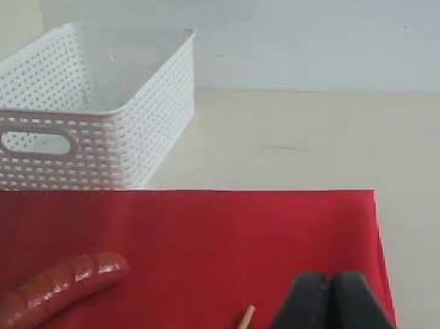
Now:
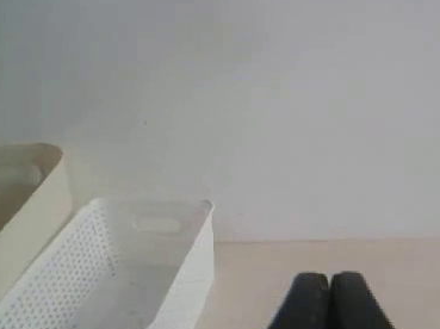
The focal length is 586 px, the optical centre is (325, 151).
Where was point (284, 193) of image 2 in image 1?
[270, 35]
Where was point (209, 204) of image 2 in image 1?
[190, 31]
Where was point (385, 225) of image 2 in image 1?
[375, 78]
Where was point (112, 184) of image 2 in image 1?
[88, 14]
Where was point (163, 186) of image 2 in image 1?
[143, 20]
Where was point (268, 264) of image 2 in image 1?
[251, 107]
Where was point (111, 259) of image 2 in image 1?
[85, 92]
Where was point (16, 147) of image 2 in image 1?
out of view
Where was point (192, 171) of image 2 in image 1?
[174, 3]
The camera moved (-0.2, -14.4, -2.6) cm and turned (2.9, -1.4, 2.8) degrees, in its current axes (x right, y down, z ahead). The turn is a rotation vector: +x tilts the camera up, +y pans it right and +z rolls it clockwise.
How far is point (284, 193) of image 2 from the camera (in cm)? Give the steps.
In image 1: (270, 35)
Lens distortion: small
Corrected for the turn = (270, 35) rotated by (-2.9, 1.4, -2.8) degrees = (280, 68)
Disparity in y = 68 - 193 = -125 px
Pixels from centre = 68 - 151 = -83 px
Depth = (focal length × move down - pixels from centre × move ahead) / disparity = (586 × (-14.4) - (-83) × (-2.6)) / (-125) = (-8438.4 - 215.8) / (-125) = -8654.2 / (-125) = 69.2 cm
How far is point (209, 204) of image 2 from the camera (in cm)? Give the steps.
In image 1: (190, 31)
Lens distortion: small
Corrected for the turn = (190, 31) rotated by (-2.9, 1.4, -2.8) degrees = (201, 68)
Disparity in y = 68 - 204 = -136 px
Pixels from centre = 68 - 151 = -83 px
Depth = (focal length × move down - pixels from centre × move ahead) / disparity = (586 × (-14.4) - (-83) × (-2.6)) / (-136) = (-8438.4 - 215.8) / (-136) = -8654.2 / (-136) = 63.6 cm
